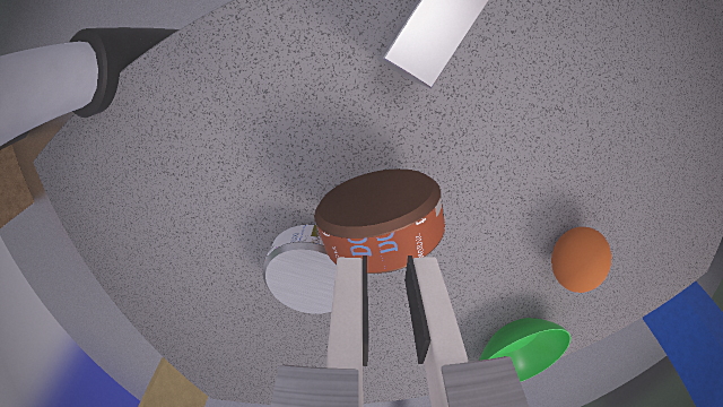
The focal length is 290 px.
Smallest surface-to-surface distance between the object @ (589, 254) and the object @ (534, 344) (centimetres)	6cm
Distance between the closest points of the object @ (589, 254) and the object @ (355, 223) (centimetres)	14cm
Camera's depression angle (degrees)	62 deg
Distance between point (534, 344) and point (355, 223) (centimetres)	36cm
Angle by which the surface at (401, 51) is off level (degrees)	0 deg
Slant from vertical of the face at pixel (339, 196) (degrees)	0 deg
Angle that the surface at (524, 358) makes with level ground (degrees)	52 deg
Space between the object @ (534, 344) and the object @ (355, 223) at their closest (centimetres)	19cm
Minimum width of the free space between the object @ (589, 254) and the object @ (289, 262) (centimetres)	19cm
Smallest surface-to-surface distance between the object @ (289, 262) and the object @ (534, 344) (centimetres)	18cm
